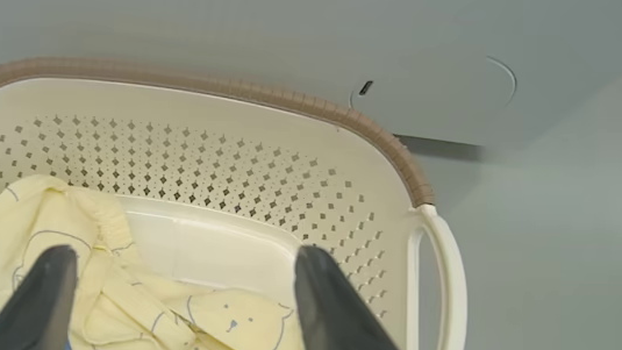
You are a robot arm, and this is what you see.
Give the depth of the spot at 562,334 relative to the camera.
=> ~0.521 meters.
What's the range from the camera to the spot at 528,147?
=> ~0.577 meters.
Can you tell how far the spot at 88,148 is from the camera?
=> ~0.375 meters.
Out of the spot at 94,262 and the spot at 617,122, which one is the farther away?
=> The spot at 617,122.
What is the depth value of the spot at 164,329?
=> ~0.372 meters.
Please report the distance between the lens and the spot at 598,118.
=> ~0.618 meters.
